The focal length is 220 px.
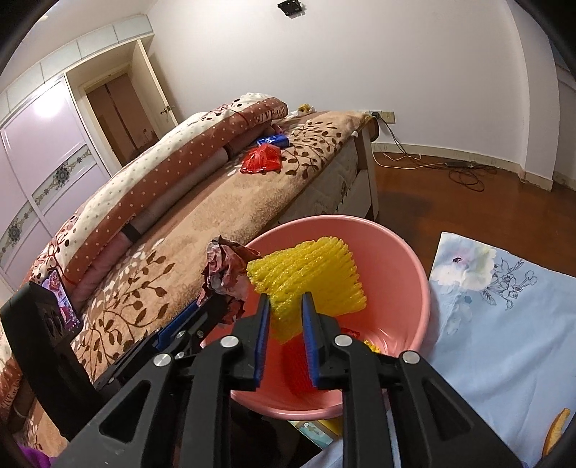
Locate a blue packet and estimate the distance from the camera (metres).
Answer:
(273, 140), 0.519 metres

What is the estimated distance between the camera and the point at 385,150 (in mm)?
1394

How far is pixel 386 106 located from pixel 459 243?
1440 mm

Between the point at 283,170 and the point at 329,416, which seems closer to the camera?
the point at 329,416

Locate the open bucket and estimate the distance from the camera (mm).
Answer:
[413,273], 172 mm

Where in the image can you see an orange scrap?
[556,426]

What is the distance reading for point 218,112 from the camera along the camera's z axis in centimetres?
53.5

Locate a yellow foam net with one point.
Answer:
[309, 277]

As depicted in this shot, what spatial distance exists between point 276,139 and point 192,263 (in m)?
0.385

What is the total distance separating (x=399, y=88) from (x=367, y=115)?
77.6cm

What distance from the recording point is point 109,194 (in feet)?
1.195

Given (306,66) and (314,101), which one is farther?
(314,101)

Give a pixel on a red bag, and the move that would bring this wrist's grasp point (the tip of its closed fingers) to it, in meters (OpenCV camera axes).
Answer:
[260,160], offset (-0.058, -0.223, 0.335)

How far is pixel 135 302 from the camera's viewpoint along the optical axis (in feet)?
0.956

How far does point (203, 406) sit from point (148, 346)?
0.134 m

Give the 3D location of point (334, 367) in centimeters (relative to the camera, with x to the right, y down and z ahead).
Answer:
(1.7, 4.3, 6.8)

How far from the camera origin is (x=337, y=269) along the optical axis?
13.6cm

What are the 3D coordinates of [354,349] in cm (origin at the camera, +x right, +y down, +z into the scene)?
(2.5, 3.8, 7.2)

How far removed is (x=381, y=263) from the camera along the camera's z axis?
225 mm

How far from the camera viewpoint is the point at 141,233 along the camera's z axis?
17.25 inches

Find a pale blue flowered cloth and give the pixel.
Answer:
[504, 324]

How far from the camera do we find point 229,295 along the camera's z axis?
0.165 m

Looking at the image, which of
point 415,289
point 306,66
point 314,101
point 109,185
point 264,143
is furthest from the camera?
point 314,101
